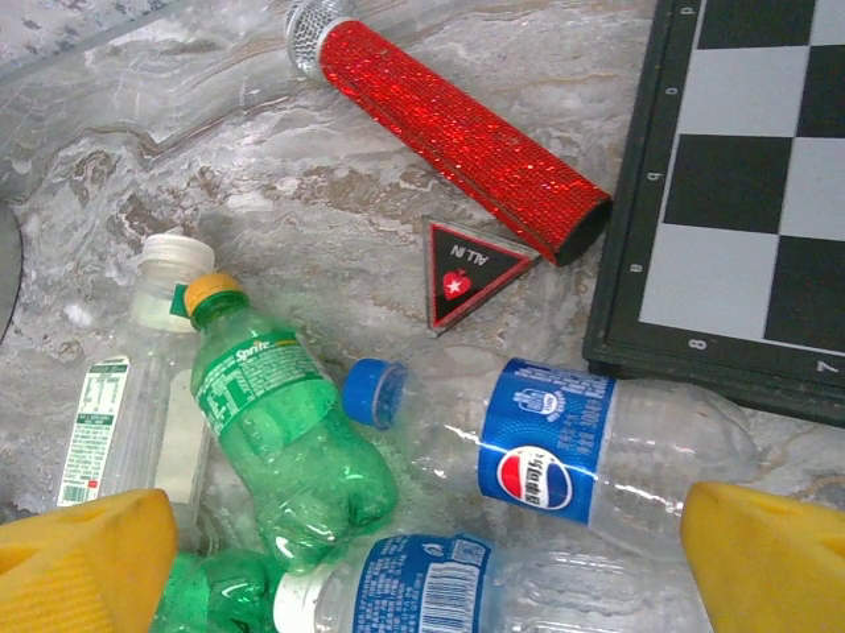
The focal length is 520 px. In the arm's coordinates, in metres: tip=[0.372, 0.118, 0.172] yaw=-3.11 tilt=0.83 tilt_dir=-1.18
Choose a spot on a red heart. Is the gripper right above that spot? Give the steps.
Red heart: at (456, 282)
Going straight down, the gripper lands at: (534, 499)
Gap right in the image ≈ -0.039 m
Gap up in the image ≈ 0.104 m
Image right, in the arm's axes = (cos(yaw), sin(yaw)) = (cos(-3.11), sin(-3.11)) = (-1.000, -0.032)
Image up, in the arm's axes = (-sin(yaw), cos(yaw)) = (0.032, -1.000)
Move = gap right × image right + gap up × image up = -0.039 × (-1.000, -0.032) + 0.104 × (0.032, -1.000) = (0.042, -0.103) m
Goal = tip + move = (0.372, 0.118) + (0.042, -0.103) = (0.414, 0.015) m
Length of the move = √(0.042² + (-0.103)²) = 0.111 m
Lined up (within 0.02 m)? 0.111 ≥ 0.02, so no
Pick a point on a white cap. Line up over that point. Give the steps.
White cap: at (165, 247)
Going straight down, the gripper lands at: (534, 499)
Gap right in the image ≈ -0.197 m
Gap up in the image ≈ 0.137 m
Image right, in the arm's axes = (cos(yaw), sin(yaw)) = (cos(-3.11), sin(-3.11)) = (-1.000, -0.032)
Image up, in the arm's axes = (-sin(yaw), cos(yaw)) = (0.032, -1.000)
Move = gap right × image right + gap up × image up = -0.197 × (-1.000, -0.032) + 0.137 × (0.032, -1.000) = (0.201, -0.131) m
Goal = tip + move = (0.372, 0.118) + (0.201, -0.131) = (0.573, -0.013) m
Length of the move = √(0.201² + (-0.131)²) = 0.240 m
Lined up to begin with (within 0.02 m)? 0.240 ≥ 0.02, so no
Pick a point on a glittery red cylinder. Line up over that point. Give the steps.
Glittery red cylinder: at (535, 194)
Going straight down, the gripper lands at: (534, 499)
Gap right in the image ≈ 0.010 m
Gap up in the image ≈ 0.127 m
Image right, in the arm's axes = (cos(yaw), sin(yaw)) = (cos(-3.11), sin(-3.11)) = (-1.000, -0.032)
Image up, in the arm's axes = (-sin(yaw), cos(yaw)) = (0.032, -1.000)
Move = gap right × image right + gap up × image up = 0.010 × (-1.000, -0.032) + 0.127 × (0.032, -1.000) = (-0.006, -0.127) m
Goal = tip + move = (0.372, 0.118) + (-0.006, -0.127) = (0.366, -0.009) m
Length of the move = √((-0.006)² + (-0.127)²) = 0.127 m
Lined up to begin with (within 0.02 m)? 0.127 ≥ 0.02, so no
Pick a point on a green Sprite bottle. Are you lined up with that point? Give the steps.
Green Sprite bottle: at (321, 484)
Going straight down, the gripper lands at: (534, 499)
Gap right in the image ≈ -0.084 m
Gap up in the image ≈ 0.007 m
Image right, in the arm's axes = (cos(yaw), sin(yaw)) = (cos(-3.11), sin(-3.11)) = (-1.000, -0.032)
Image up, in the arm's axes = (-sin(yaw), cos(yaw)) = (0.032, -1.000)
Move = gap right × image right + gap up × image up = -0.084 × (-1.000, -0.032) + 0.007 × (0.032, -1.000) = (0.084, -0.004) m
Goal = tip + move = (0.372, 0.118) + (0.084, -0.004) = (0.456, 0.114) m
Length of the move = √(0.084² + (-0.004)²) = 0.084 m
Lined up (within 0.02 m)? 0.084 ≥ 0.02, so no
